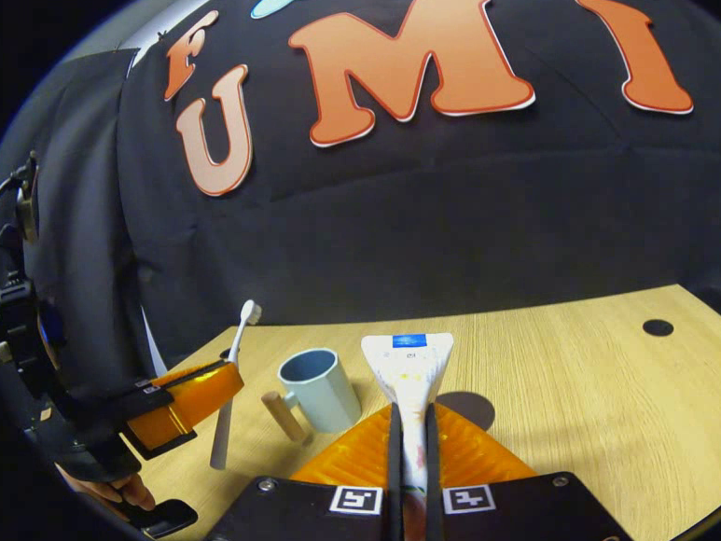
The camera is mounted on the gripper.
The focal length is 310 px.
Let me know whether the cup at column 318, row 388 is farther from the camera than 6 in. -> yes
Next: the spot at column 488, row 195 or the desktop at column 602, row 419, which is closer to the camera? -> For the spot at column 488, row 195 versus the desktop at column 602, row 419, closer to the camera is the desktop at column 602, row 419.
Check whether the distance from the camera to the spot at column 422, row 381 exceeds 2 in. -> yes
Tell me the distance between the camera and the spot at column 617, row 307. -> Measured from the camera, the spot at column 617, row 307 is 13.1 in away.
